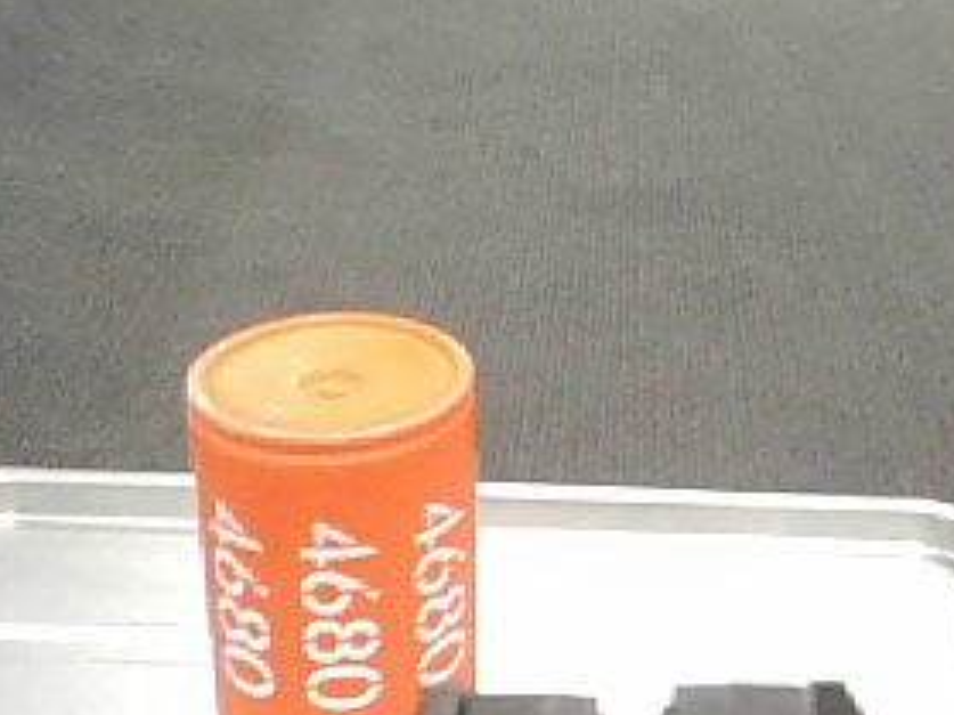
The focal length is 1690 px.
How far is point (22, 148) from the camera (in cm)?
59.3
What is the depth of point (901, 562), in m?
0.38
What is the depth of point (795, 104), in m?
0.66
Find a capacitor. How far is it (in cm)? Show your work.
Position in the image: (333, 576)
Endpoints: (209, 596), (475, 575)
Apparent size = √((475 − 209)² + (596 − 575)²) = 267 px
True size ≈ 4.4 cm
Distance from the camera = focal length × true size / apparent size = 1690 × 4.4 / 267 = 27.9 cm
